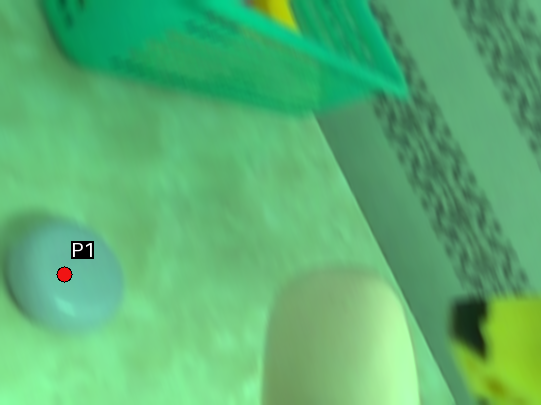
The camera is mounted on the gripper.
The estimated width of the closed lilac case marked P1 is 47 mm.
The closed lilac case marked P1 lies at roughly 246 mm from the camera.
